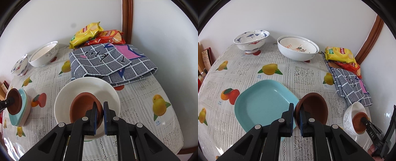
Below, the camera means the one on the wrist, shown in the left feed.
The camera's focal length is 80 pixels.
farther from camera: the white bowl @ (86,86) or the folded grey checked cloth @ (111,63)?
The folded grey checked cloth is farther.

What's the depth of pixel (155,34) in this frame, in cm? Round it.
24 cm, roughly.

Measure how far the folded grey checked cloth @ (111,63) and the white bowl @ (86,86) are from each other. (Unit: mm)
The distance is about 117 mm.

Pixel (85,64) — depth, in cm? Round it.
20 cm.

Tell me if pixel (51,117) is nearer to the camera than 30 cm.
yes

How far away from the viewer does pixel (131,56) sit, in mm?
The depth is 237 mm.

